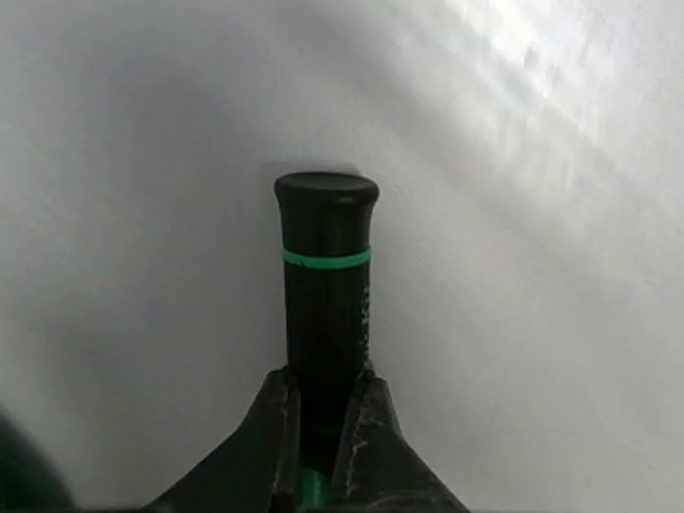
Query: depth from camera for pixel (125, 436)
(in centimetres) Reply in plain English.
Result: Estimated at 15.1 cm.
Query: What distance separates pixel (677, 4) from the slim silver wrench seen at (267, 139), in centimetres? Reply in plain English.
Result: The camera can't see the slim silver wrench from here.
